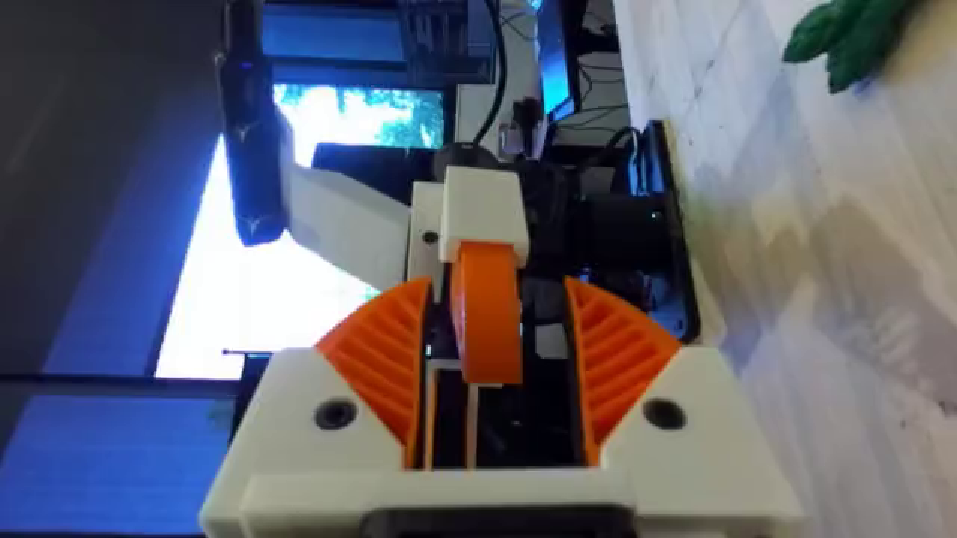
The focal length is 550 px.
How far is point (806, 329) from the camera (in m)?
0.262
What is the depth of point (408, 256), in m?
0.273
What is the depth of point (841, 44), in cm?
21.8
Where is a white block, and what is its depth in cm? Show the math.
Position in the image: (483, 208)
Opposite edges: (443, 213), (525, 218)
Size in pixels = √((525 − 443)² + (218 − 213)²) = 82 px
Actual size ≈ 3.2 cm
Depth = focal length × actual size ÷ size in pixels = 550 × 3.2 ÷ 82 = 21.5 cm
